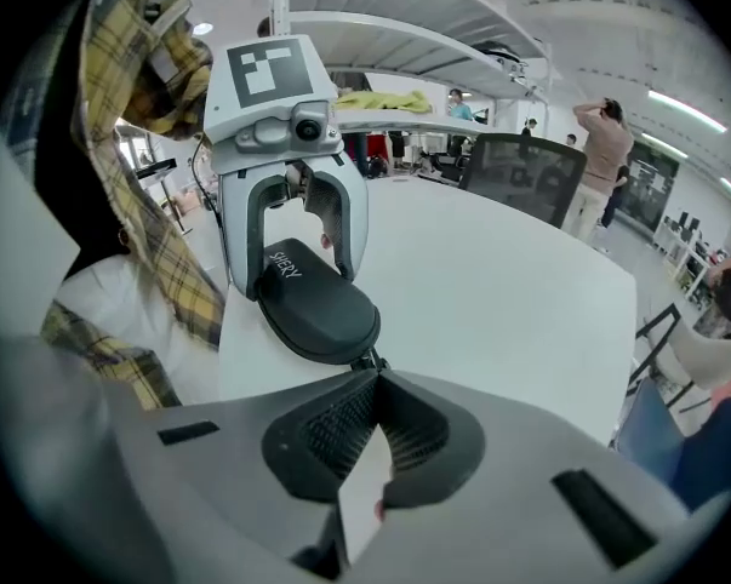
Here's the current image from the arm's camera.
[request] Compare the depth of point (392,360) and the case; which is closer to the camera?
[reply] the case
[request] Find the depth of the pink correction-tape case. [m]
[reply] not visible
